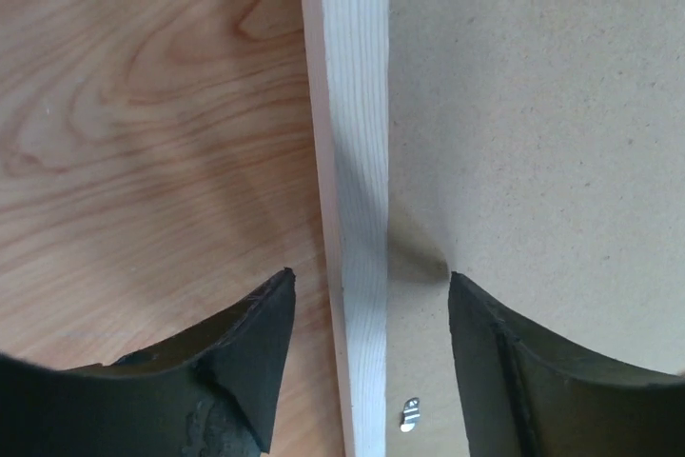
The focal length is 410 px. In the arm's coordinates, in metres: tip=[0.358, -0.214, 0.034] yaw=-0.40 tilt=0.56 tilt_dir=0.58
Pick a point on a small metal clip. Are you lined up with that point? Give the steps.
Small metal clip: at (410, 414)
Spot straight below the gripper: (370, 280)
Offset right in the image ≈ 0.024 m
Offset up in the image ≈ -0.082 m
Image right, in the arm's axes = (cos(yaw), sin(yaw)) = (cos(-0.40), sin(-0.40)) = (0.921, -0.389)
Image up, in the arm's axes = (-sin(yaw), cos(yaw)) = (0.389, 0.921)
Move = offset right * image right + offset up * image up = 0.024 * (0.921, -0.389) + (-0.082) * (0.389, 0.921) = (-0.010, -0.085) m
New position = tip + move = (0.358, -0.214) + (-0.010, -0.085) = (0.348, -0.299) m
Distance to move = sqrt((-0.010)^2 + (-0.085)^2) = 0.086 m
Lined up (within 0.02 m)? 0.086 >= 0.02, so no
